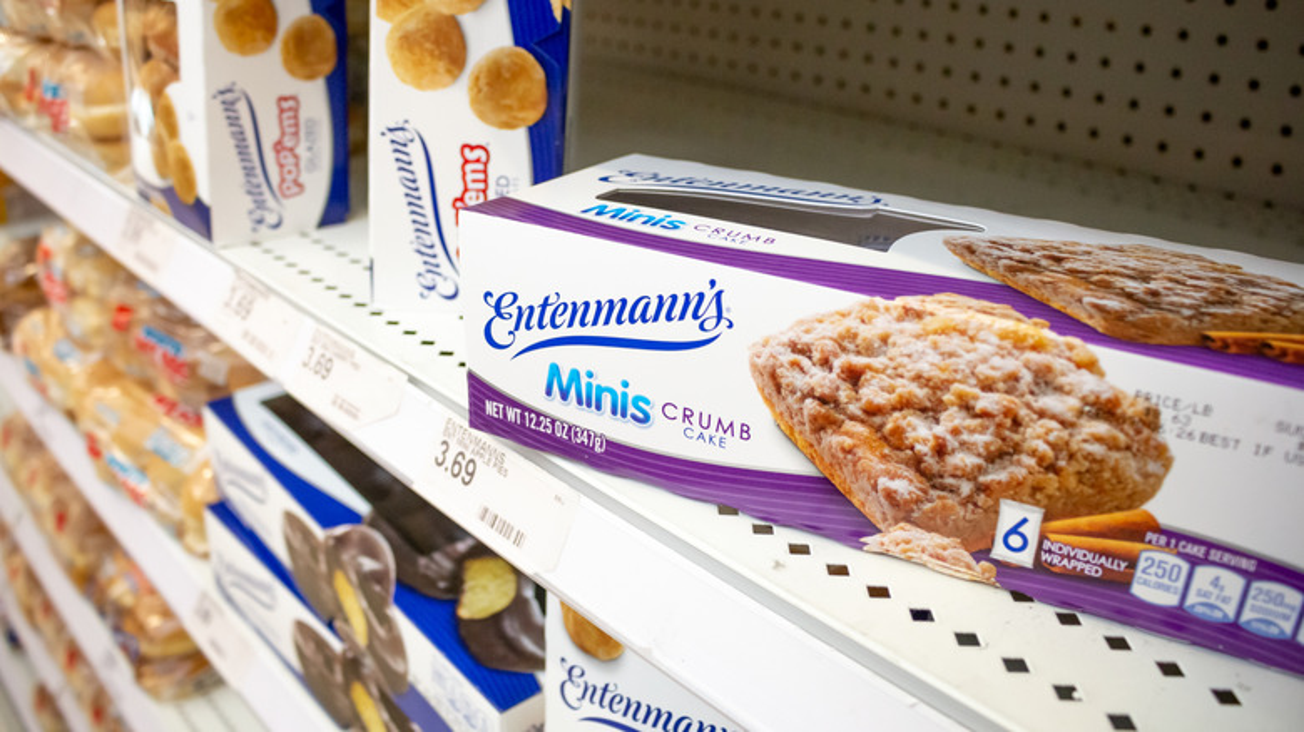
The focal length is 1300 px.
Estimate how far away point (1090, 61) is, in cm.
52.8
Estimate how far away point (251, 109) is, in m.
0.558
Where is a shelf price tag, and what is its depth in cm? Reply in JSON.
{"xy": [499, 495], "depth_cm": 42.7}
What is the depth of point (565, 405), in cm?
41.3
